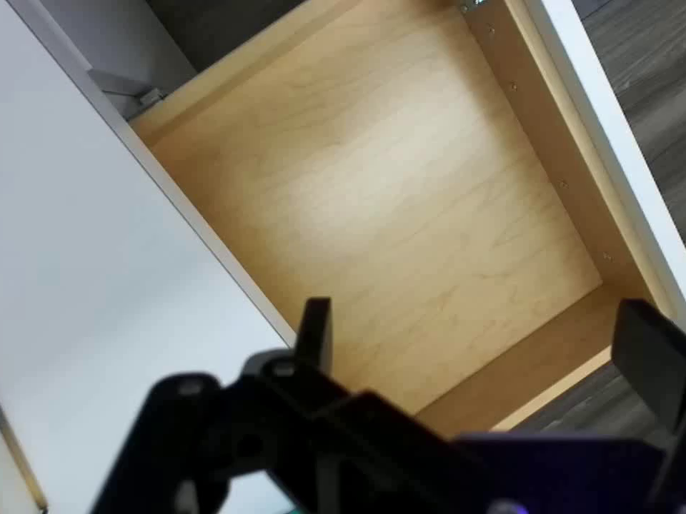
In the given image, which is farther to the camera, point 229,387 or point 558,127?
point 558,127

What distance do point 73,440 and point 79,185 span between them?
0.523ft

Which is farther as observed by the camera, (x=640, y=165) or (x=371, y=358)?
(x=371, y=358)

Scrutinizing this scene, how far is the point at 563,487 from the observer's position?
8.2 centimetres

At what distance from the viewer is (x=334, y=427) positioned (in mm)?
90

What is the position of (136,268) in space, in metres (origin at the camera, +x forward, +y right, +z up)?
(0.309, -0.118, -0.006)

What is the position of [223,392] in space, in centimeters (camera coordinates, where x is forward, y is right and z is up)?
(11.3, -2.5, -2.9)

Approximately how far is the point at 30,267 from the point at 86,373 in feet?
0.231

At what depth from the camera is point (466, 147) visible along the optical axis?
0.474m

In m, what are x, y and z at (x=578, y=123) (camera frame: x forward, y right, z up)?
(0.394, 0.181, 0.103)

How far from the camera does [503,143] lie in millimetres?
477

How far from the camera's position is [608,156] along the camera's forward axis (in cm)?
39.1

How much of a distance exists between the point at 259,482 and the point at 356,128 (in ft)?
0.952

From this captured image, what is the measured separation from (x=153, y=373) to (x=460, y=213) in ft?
0.984

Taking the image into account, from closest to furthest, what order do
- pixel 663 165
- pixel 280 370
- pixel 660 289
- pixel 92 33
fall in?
1. pixel 280 370
2. pixel 92 33
3. pixel 660 289
4. pixel 663 165

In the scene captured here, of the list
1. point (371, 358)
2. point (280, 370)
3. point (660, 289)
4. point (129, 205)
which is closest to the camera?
point (280, 370)

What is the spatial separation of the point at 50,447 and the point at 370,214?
0.295 meters

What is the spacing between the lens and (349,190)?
470 millimetres

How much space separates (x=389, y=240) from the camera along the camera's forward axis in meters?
0.488

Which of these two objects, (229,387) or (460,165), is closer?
(229,387)

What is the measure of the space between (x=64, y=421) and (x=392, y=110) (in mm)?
336

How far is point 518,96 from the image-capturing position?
1.455ft

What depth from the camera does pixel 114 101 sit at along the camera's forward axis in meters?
0.369
